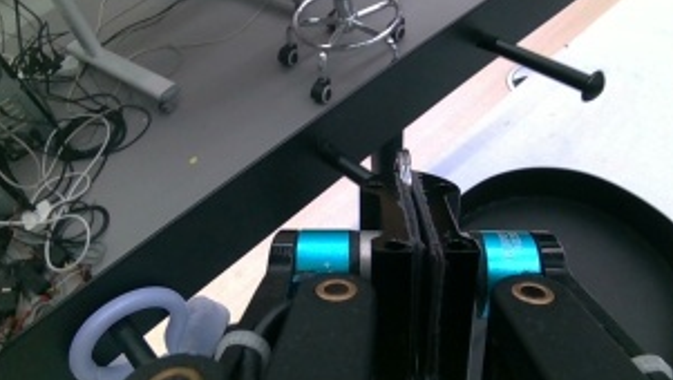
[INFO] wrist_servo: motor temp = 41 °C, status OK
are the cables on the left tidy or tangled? They're tangled in a messy pile.
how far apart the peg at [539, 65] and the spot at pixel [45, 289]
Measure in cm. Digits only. 123.8
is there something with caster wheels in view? Yes, near the top.
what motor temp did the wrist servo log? 41 °C
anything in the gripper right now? Nothing obvious, just a small shiny bit visible at the tip of the fingers.
